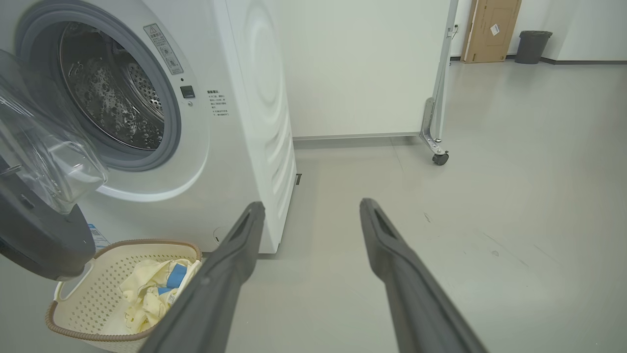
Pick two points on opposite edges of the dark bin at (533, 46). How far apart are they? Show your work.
Physical size ≈ 24.0 cm
Opposite edges: (519, 44), (544, 49)
Size in pixels = √((544 - 519)² + (49 - 44)²) = 25 px
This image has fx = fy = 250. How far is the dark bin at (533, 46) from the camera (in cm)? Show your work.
Distance = focal length × physical size / size in pixels = 250 × 24.0 / 25 = 240.0 cm
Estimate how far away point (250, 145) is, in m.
0.489
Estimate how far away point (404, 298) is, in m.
0.072
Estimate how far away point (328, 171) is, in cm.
105.2
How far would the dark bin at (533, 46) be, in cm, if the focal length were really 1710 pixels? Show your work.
Distance = focal length × physical size / size in pixels = 1710 × 24.0 / 25 = 1641.6 cm
